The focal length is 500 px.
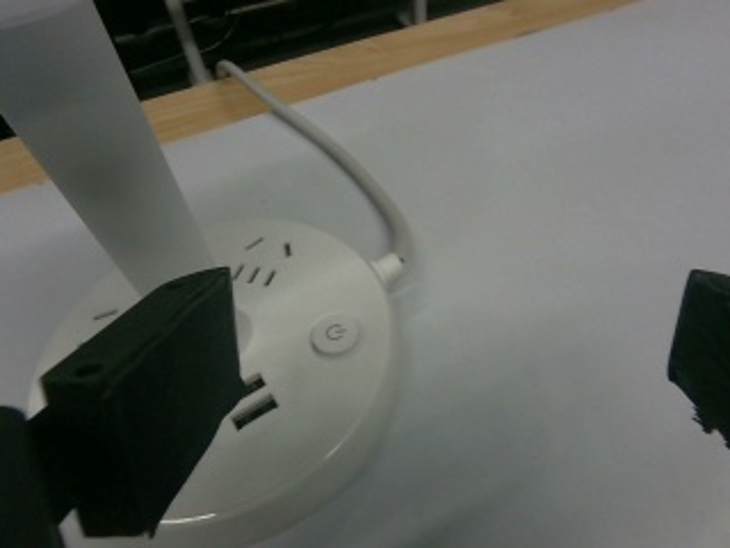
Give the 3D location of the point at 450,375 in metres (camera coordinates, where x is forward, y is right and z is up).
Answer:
(0.181, 0.032, -0.038)

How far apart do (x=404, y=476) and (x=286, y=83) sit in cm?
26.6

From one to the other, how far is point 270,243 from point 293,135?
0.387 ft

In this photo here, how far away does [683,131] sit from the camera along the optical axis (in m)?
0.260

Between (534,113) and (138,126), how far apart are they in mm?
236

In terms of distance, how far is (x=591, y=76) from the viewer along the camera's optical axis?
302mm

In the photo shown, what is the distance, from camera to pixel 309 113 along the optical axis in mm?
303

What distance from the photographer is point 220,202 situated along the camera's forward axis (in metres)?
0.257

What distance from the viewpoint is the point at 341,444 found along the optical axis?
14.1cm

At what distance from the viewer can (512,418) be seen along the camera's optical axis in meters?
0.168

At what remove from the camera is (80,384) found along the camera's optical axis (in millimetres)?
64

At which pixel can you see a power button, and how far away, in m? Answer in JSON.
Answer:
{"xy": [334, 334], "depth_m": 0.162}

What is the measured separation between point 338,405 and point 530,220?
134 mm

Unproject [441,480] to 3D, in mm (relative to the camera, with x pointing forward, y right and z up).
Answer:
(158, 25, -67)

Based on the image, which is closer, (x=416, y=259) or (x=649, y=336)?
(x=649, y=336)

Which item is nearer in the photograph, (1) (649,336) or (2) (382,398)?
(2) (382,398)

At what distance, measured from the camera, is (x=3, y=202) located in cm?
27.5

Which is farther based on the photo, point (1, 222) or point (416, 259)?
point (1, 222)
